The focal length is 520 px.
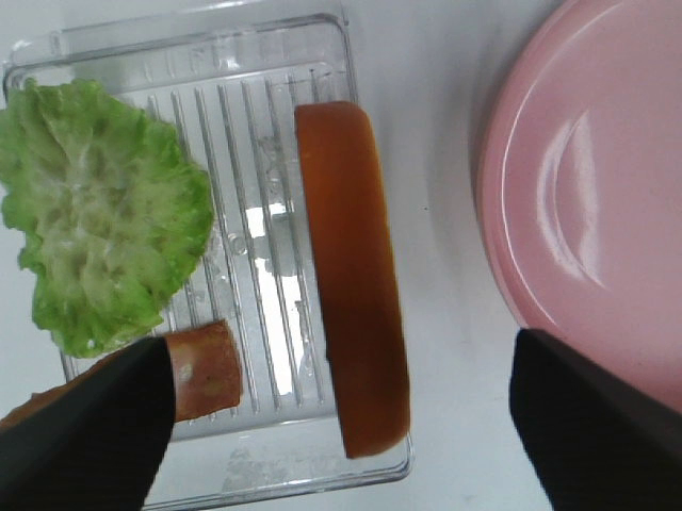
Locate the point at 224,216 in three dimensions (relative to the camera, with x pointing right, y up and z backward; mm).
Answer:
(-56, 8, -255)

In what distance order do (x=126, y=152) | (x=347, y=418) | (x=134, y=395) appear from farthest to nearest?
(x=126, y=152), (x=347, y=418), (x=134, y=395)

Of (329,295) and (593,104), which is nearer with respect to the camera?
(329,295)

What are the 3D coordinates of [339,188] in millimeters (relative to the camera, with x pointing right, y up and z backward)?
(0, 10, -118)

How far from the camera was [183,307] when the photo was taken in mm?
258

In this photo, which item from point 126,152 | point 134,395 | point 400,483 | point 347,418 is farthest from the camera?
point 400,483

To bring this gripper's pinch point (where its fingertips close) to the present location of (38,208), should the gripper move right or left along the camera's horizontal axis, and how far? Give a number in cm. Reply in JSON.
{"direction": "left", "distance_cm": 10.8}

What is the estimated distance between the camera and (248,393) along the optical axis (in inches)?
10.33

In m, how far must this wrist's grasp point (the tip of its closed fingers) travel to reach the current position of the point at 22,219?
0.13

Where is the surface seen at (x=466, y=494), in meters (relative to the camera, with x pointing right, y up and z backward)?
(0.064, -0.133, -0.269)

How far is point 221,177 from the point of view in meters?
0.25

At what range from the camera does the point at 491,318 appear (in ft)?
0.85

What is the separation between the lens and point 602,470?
0.09 metres

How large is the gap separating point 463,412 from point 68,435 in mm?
221

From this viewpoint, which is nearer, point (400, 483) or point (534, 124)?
point (534, 124)

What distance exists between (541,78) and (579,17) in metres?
0.03

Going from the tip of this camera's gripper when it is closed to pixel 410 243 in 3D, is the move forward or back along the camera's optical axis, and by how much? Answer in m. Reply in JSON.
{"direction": "forward", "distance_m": 0.137}

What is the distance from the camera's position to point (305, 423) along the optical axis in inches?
10.41

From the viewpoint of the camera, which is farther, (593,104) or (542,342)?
(593,104)

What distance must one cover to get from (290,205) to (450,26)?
11.3cm

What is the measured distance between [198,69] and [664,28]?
0.22m

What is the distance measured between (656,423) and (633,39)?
0.22 metres

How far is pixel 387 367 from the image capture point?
0.405 ft

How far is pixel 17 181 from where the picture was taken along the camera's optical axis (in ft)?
0.60

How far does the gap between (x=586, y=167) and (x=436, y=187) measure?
0.230ft

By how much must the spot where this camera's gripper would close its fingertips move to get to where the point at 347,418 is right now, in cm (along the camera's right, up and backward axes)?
(0.2, -1.3, -0.6)

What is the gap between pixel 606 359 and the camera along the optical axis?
0.25 meters
